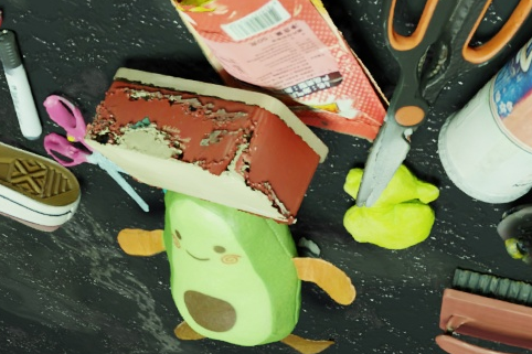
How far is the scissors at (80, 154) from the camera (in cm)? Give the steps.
Opposite edges: (59, 95), (142, 210)
Actual size across the line of sight ≈ 12.4 cm
Size in the image = √((142 - 59)² + (210 - 95)²) = 142 px
Focal length ≈ 1010 px
Depth = focal length · actual size / size in the image = 1010 · 12.4 / 142 = 88.2 cm
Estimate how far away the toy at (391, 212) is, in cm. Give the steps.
Opposite edges: (344, 190), (440, 190)
Actual size across the line of sight ≈ 7.6 cm
Size in the image = 440 - 344 = 96 px
Depth = focal length · actual size / size in the image = 1010 · 7.6 / 96 = 80.0 cm
